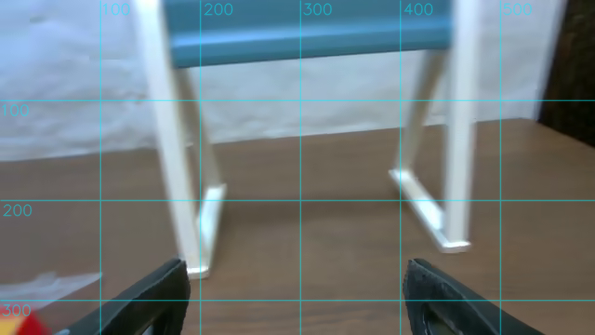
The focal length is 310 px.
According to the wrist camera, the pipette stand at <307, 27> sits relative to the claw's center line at 57 mm up.
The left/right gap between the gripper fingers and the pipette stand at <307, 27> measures 6 mm to the right.
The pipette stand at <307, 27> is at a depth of 277 mm.
